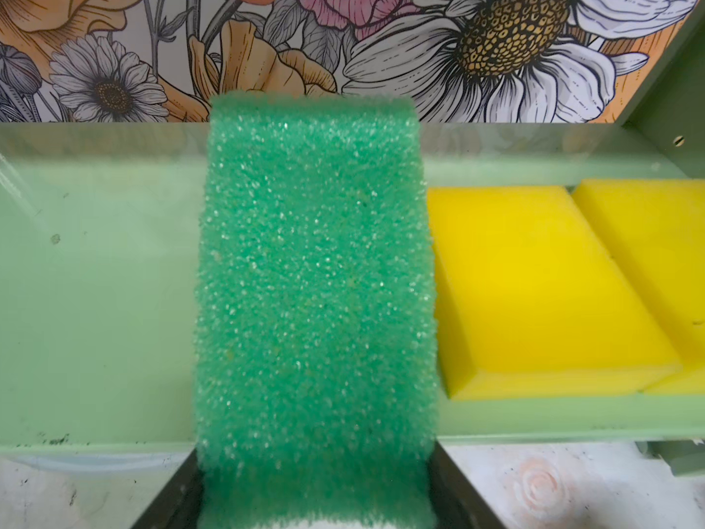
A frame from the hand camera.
Q1. Estimate depth: the green sponge @ x=314, y=286.
A1. The depth is 8.7 cm.

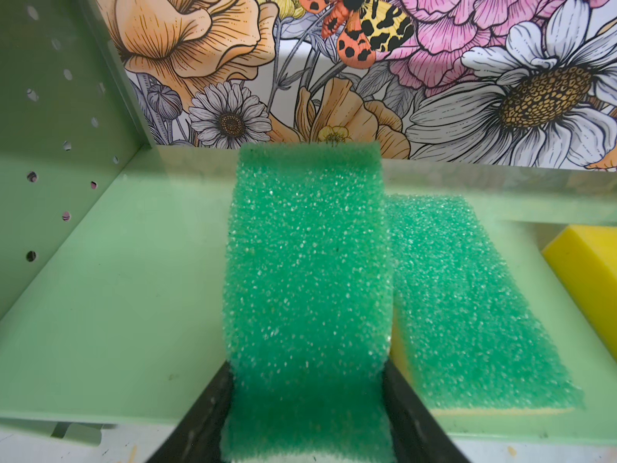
Q2. Estimate depth: the green sponge @ x=308, y=261.
A2. The depth is 8.5 cm.

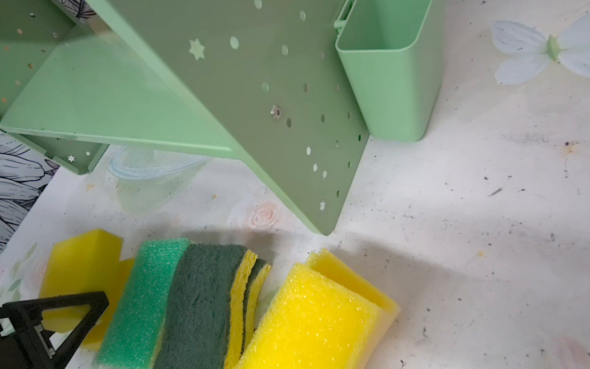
Q3. Estimate depth: pixel x=487, y=303.
A3. The depth is 20.4 cm.

